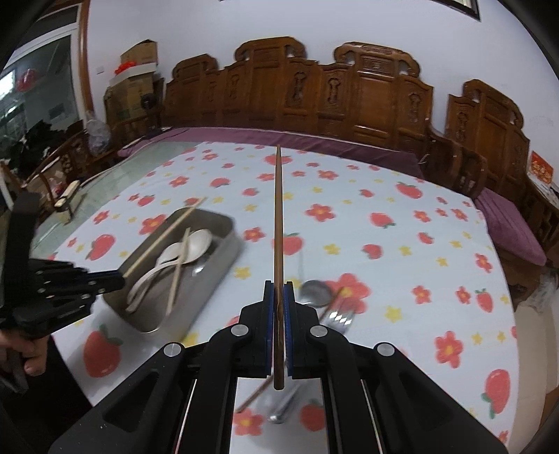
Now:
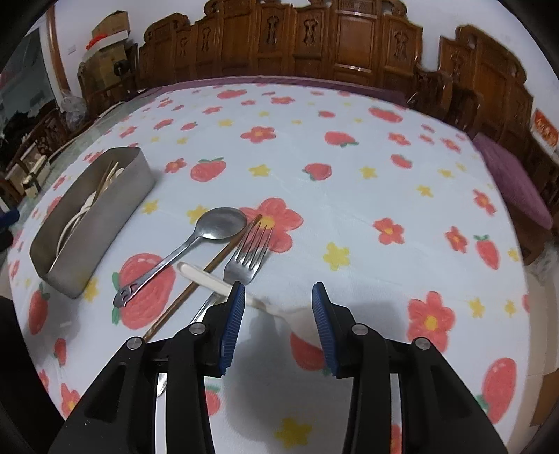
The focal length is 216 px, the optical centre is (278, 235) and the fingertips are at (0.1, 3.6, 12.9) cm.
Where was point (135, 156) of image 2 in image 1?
[231, 226]
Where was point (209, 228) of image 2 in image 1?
[309, 297]
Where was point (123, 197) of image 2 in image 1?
[219, 263]
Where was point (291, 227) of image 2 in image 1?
[363, 295]
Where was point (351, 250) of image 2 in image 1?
[401, 309]
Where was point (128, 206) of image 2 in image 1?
[222, 271]
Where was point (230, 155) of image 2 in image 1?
[303, 231]
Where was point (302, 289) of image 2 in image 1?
[376, 336]
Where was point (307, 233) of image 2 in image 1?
[373, 299]
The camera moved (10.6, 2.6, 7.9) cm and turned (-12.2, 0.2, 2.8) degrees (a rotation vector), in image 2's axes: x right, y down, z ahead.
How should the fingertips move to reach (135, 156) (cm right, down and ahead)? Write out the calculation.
Same point in image 1: (231, 226)
Lens distortion: too large to triangulate
Depth ≈ 23.4 cm
Right of the camera ≈ -19.7 cm
Down from the camera ≈ -10.9 cm
From the fingertips = (right, down, depth) - fingertips = (-19.7, -10.9, 23.4) - (0.1, 3.6, 12.9) = (-19.8, -14.5, 10.5) cm
Between the fingers? no
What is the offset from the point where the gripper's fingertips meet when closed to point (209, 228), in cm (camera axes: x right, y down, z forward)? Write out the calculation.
Same point in image 1: (309, 297)
Lens distortion: small
With the camera's turn undone = (309, 297) rotated by (12.2, -0.2, -2.8) degrees = (309, 248)
Parallax in x = 309 - 209 = 100 px
Pixels from centre = 309 - 278 = 31 px
Depth = (focal length * move right - pixels from centre * move ahead) / parallax = (216 * 10.6 - 31 * 7.9) / 100 = (2289.6 - 244.9) / 100 = 2044.7 / 100 = 20.4 cm
Right of the camera ≈ -6.8 cm
Down from the camera ≈ -0.7 cm
From the fingertips = (right, down, depth) - fingertips = (-6.8, -0.7, 20.4) - (0.1, 3.6, 12.9) = (-6.9, -4.3, 7.5) cm
Between the fingers? no
